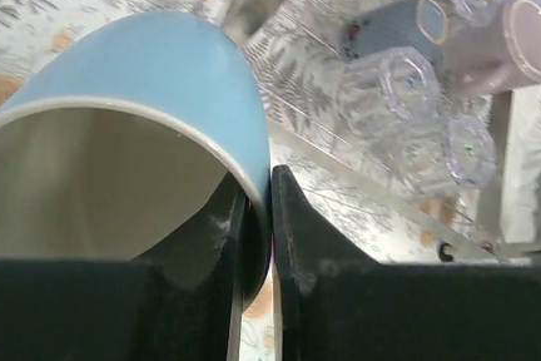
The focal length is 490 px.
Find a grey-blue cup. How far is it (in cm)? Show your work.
Pixel: (412, 21)
Edges: (345, 25), (448, 31)
Span in pixels = √((448 - 345)² + (31 - 25)²) = 103 px
Real span ≈ 9.6 cm
Distance = focal length · real span / span in pixels = 490 · 9.6 / 103 = 45.7 cm
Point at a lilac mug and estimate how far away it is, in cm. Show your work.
Pixel: (507, 55)
Edges: (493, 17), (510, 90)
Span in pixels = √((510 - 493)² + (90 - 17)²) = 75 px
Real span ≈ 8.0 cm
Distance = focal length · real span / span in pixels = 490 · 8.0 / 75 = 52.3 cm
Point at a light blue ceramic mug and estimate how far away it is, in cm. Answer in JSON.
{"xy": [112, 147], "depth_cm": 16.6}
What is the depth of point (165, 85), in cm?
11.5
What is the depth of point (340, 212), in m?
0.505
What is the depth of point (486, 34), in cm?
52.4
